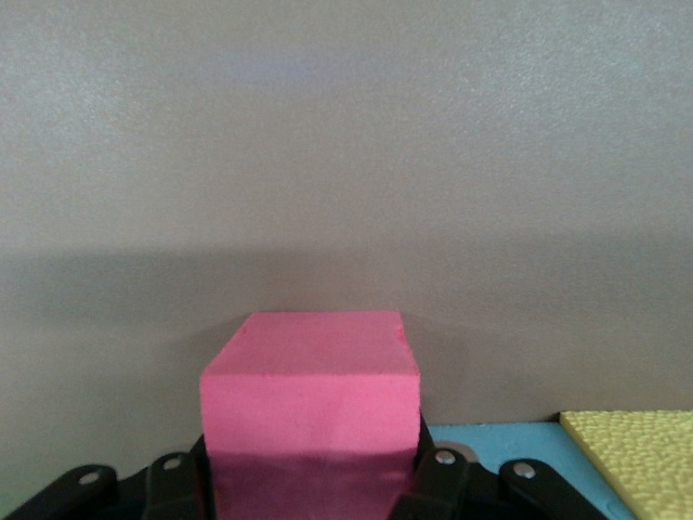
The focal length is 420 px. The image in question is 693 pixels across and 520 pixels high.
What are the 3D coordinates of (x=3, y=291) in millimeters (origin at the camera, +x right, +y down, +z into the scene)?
(-145, 13, 174)

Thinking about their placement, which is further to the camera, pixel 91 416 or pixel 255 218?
pixel 91 416

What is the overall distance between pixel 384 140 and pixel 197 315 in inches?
4.02

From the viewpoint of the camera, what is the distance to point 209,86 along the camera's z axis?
0.15 m

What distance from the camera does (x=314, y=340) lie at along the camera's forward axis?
13.1 cm

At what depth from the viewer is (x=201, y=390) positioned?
10.7 cm

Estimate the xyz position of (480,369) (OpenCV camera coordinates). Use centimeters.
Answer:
(5.3, 4.4, 16.9)

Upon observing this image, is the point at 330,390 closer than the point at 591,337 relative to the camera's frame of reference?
Yes

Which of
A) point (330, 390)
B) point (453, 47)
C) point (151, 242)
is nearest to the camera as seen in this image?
point (330, 390)

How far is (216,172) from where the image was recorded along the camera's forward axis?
15.9cm

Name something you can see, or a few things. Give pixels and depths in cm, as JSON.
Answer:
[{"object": "pink-red block", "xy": [310, 380], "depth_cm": 10.5}]

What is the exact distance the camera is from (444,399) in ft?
0.57

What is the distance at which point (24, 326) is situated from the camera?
0.18 metres

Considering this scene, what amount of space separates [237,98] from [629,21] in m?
0.14

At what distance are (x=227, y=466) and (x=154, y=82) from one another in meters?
0.13

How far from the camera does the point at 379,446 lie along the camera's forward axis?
108 millimetres

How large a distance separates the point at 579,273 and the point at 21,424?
0.812ft

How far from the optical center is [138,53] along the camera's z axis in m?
0.15
